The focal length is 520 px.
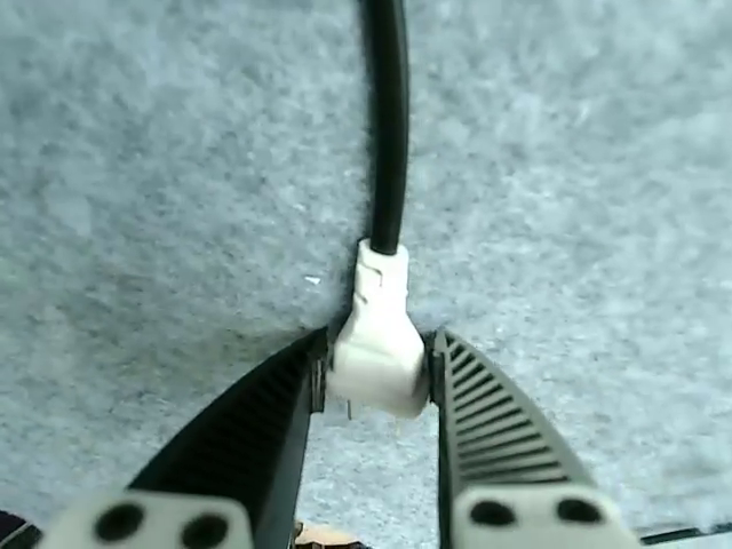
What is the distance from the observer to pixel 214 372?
0.407ft

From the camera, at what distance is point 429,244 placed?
0.09 metres

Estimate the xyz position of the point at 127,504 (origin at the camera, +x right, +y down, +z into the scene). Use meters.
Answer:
(-0.034, 0.033, 0.075)

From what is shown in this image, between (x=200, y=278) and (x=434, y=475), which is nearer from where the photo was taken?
(x=200, y=278)

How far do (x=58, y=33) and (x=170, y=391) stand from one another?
0.304ft

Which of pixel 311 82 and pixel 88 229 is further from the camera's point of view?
pixel 88 229

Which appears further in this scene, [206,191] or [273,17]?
[206,191]

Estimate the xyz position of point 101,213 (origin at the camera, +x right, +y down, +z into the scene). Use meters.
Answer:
(-0.044, -0.010, 0.087)

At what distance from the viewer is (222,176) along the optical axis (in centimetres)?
7.9

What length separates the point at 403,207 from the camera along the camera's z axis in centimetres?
8.0

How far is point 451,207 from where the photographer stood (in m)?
0.08

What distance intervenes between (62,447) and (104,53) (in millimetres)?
151

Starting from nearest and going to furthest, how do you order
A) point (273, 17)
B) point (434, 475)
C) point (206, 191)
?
point (273, 17) < point (206, 191) < point (434, 475)

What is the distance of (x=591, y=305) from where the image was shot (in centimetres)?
9.3

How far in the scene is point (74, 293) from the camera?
105 mm

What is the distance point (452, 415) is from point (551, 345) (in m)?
0.03

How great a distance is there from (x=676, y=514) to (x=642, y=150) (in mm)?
153

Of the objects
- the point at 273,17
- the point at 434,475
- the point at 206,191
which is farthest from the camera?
the point at 434,475

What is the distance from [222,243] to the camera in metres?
0.09

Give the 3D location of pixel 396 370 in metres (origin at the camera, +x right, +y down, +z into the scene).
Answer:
(0.007, 0.020, 0.108)

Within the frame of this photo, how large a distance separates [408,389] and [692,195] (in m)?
0.06

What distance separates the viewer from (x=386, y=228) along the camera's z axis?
8.1cm
